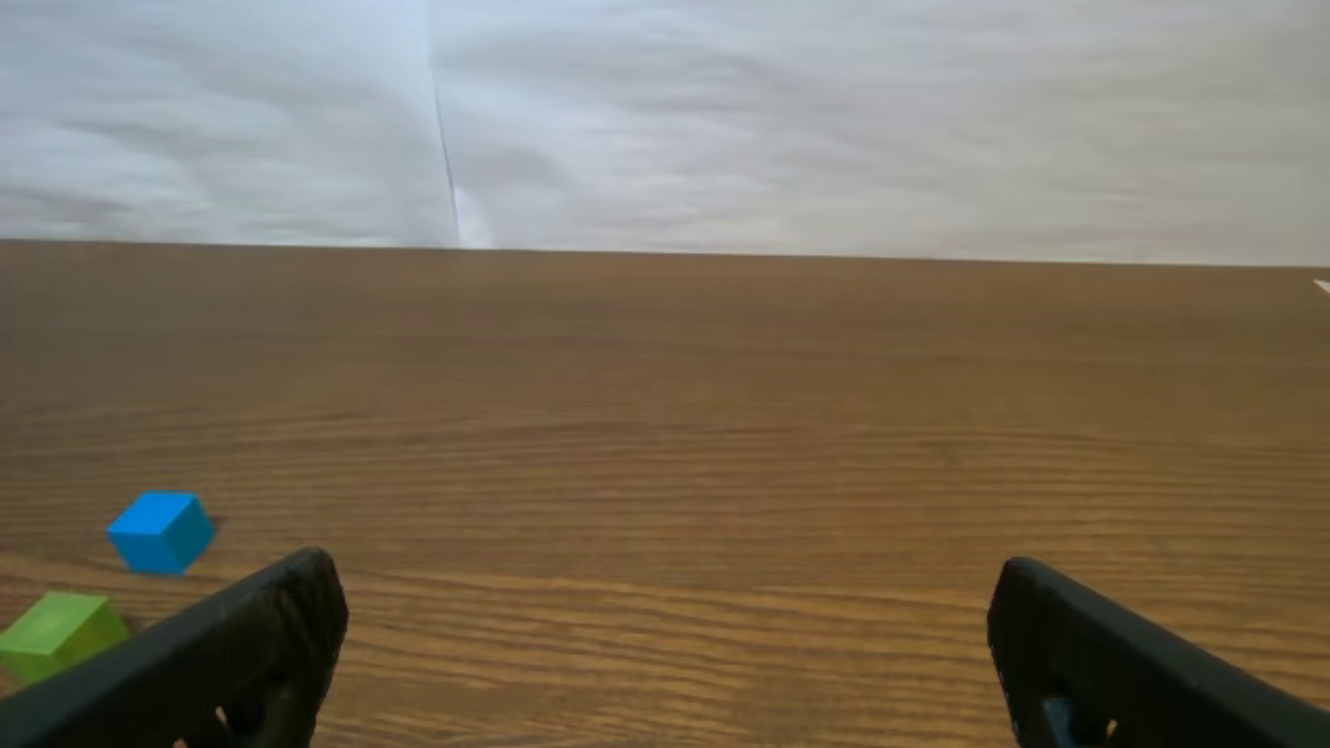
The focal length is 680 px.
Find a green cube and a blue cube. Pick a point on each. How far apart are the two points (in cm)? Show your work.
Green cube: pixel (71, 626), depth ≈ 26.1 cm
Blue cube: pixel (158, 530), depth ≈ 30.6 cm
Difference across the image ≈ 2.7 cm
Depth difference = 30.6 - 26.1 = 4.5 cm
Straight-line distance = sqrt(difference across the image^2 + depth difference^2) = sqrt(2.7^2 + 4.5^2) = 5.2 cm
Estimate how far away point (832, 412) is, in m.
0.43
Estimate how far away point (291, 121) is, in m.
0.59
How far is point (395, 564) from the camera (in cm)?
32.4
